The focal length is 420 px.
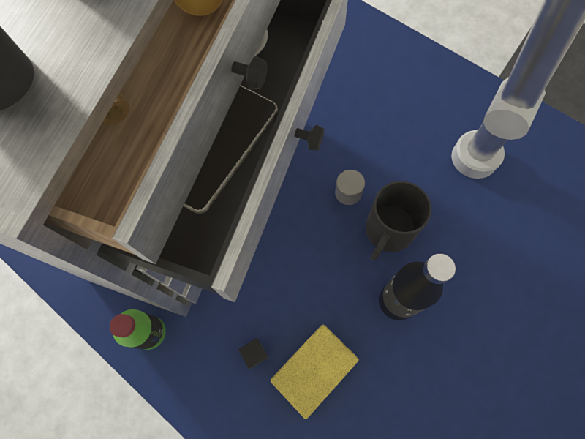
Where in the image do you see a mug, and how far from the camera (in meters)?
(398, 215), 0.717 meters

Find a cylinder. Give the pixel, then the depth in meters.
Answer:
[349, 186], 0.694 meters

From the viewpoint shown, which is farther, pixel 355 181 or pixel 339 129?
pixel 339 129

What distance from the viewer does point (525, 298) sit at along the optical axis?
2.192ft

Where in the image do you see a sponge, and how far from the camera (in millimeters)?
(314, 371), 610 millimeters

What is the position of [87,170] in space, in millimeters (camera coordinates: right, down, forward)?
(-186, -44, 383)

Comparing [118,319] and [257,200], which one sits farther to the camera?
[118,319]

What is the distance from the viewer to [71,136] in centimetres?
30.6

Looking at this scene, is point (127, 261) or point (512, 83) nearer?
point (127, 261)

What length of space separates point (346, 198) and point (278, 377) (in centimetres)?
30.1

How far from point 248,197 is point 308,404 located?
34.7 centimetres

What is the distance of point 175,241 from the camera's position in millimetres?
443

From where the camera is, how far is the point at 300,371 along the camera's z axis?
0.611 meters

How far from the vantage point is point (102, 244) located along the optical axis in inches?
15.45

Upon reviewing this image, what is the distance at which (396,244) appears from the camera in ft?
2.166

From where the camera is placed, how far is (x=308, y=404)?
596 millimetres

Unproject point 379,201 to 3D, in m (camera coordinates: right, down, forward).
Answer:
(0.141, -0.029, 0.685)

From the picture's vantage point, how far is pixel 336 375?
60.7 cm

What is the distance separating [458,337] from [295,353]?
25.5 cm

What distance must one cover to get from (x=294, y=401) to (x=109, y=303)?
13.20 inches

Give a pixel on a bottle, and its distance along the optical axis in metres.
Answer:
[137,329], 0.579 metres
